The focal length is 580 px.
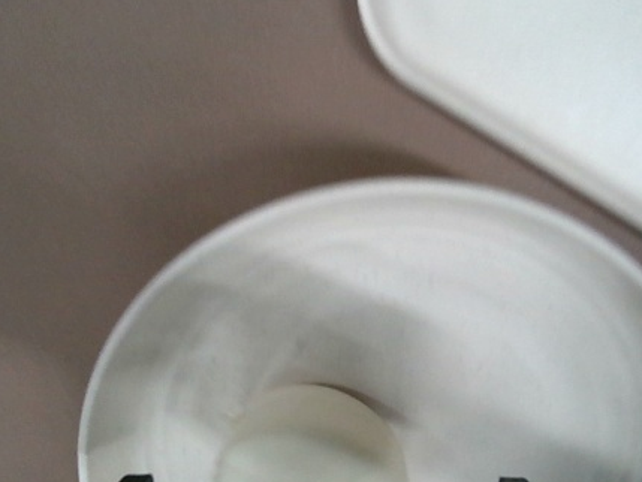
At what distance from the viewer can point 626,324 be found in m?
0.180

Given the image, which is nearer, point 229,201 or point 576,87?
point 576,87

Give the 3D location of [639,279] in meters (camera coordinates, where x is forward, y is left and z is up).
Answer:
(0.173, -0.099, -0.012)

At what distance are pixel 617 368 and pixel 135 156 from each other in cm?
17.6

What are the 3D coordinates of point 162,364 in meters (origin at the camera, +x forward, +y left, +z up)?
(0.198, 0.053, -0.042)

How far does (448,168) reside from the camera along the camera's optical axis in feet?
0.627

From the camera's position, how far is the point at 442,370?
0.655 ft

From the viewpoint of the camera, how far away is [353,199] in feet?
0.578

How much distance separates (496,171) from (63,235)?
5.83 inches

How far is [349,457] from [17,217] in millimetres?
139

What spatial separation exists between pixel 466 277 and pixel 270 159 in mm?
75

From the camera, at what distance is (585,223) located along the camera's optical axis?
19.2cm

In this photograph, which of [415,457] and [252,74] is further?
[415,457]

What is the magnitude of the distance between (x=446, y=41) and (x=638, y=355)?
0.389 ft

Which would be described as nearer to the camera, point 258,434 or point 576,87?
point 576,87

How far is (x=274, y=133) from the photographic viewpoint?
192 mm

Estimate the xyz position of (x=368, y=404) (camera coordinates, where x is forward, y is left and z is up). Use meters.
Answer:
(0.206, -0.017, -0.060)

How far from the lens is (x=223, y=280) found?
0.189 m

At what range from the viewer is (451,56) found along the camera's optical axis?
17.6cm

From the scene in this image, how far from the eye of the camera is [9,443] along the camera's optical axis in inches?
9.06

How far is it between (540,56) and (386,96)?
4.8cm
